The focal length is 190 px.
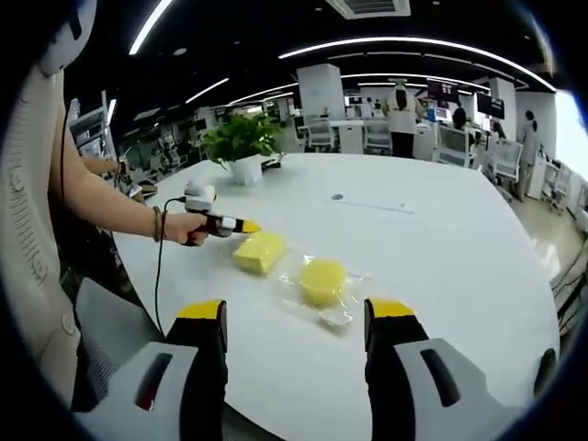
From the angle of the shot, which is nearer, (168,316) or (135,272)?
(168,316)

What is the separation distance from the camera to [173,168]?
4937 millimetres

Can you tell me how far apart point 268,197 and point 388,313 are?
0.656 metres

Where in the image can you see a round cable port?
[334,196]

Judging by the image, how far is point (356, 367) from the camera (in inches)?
7.52

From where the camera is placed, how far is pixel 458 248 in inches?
12.65

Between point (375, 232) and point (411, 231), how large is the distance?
0.309 feet

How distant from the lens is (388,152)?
2.768 m

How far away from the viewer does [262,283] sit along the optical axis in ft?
1.171

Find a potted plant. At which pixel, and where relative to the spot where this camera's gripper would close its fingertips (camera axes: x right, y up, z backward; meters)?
[241,147], offset (-0.239, 0.346, -0.623)

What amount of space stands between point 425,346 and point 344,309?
0.817ft

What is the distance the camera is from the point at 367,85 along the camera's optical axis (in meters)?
5.026

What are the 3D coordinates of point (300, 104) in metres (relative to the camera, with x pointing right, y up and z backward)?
(0.161, 3.568, -5.393)

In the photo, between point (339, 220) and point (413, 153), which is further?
point (413, 153)

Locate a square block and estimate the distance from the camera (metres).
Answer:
(258, 251), 0.380 metres

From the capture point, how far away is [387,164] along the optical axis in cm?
85.5

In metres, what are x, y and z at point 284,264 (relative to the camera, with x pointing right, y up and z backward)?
(-0.024, -0.098, -0.398)

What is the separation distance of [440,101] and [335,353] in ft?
11.912

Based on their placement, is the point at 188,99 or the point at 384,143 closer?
the point at 384,143

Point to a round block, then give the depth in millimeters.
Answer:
(322,279), 296 millimeters

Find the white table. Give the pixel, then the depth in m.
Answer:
(432, 238), 0.373 m

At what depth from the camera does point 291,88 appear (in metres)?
5.177
